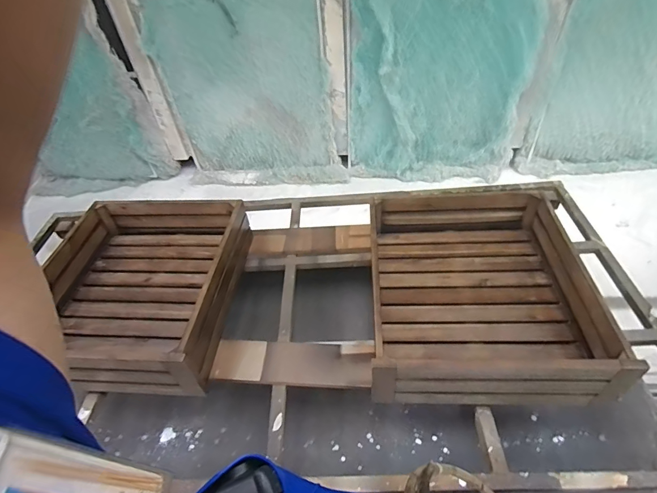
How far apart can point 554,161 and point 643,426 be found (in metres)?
1.79

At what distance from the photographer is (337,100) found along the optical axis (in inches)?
86.39

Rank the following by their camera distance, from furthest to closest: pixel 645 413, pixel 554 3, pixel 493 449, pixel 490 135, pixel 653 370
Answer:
pixel 490 135 → pixel 554 3 → pixel 653 370 → pixel 645 413 → pixel 493 449

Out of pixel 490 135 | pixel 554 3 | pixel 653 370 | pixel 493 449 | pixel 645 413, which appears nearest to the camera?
pixel 493 449

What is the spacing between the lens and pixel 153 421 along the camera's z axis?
1247mm

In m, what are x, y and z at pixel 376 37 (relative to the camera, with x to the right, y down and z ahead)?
(0.242, -1.045, 1.912)

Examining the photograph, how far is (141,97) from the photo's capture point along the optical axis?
2.24 metres

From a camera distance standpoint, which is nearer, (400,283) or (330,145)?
(400,283)

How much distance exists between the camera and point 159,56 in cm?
208.8

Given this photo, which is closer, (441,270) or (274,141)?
(441,270)

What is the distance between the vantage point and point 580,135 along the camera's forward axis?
2.24 m

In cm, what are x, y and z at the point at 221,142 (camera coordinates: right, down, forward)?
(-67.8, -66.0, 243.4)

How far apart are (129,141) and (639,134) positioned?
300.1 cm

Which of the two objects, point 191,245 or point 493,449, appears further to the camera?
point 191,245

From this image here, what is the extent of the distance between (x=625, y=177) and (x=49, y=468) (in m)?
2.95

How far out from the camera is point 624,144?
2.22m

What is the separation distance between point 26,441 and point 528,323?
39.53 inches

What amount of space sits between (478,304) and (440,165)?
5.330 feet

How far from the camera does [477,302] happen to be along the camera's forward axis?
1001 mm

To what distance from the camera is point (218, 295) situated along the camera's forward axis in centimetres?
101.5

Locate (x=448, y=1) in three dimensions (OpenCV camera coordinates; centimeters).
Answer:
(56.7, -116.0, 181.5)

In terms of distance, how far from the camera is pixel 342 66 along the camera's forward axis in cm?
205.1

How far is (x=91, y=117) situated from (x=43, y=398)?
2.40 m
